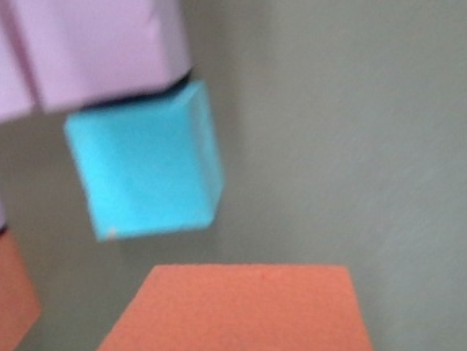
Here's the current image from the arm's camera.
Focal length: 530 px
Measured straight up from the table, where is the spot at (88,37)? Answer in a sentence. Its height is 6 cm.
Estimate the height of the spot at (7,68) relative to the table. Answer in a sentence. It's 6 cm up.
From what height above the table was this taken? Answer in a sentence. It's 29 cm up.
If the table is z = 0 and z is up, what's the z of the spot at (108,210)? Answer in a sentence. It's 6 cm up.
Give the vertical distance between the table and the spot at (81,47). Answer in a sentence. It's 6 cm up.
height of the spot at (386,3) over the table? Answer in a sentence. Its height is 0 cm.
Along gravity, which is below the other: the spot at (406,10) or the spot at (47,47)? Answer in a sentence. The spot at (406,10) is lower.
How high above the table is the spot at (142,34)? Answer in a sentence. It's 6 cm up.
